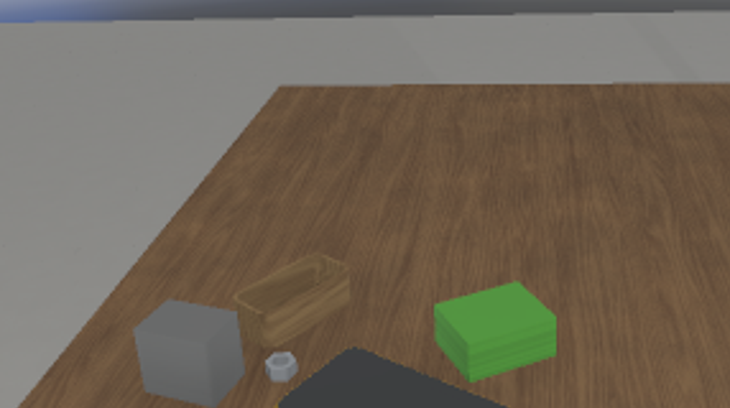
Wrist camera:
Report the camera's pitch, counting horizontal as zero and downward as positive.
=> 26 deg
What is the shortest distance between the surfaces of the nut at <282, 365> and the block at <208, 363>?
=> 1.2 cm
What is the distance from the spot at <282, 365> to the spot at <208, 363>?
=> 4.7 cm
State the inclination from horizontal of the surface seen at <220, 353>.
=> 90 deg
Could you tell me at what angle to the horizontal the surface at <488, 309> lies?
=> 0 deg
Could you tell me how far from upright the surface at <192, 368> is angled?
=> 0 deg
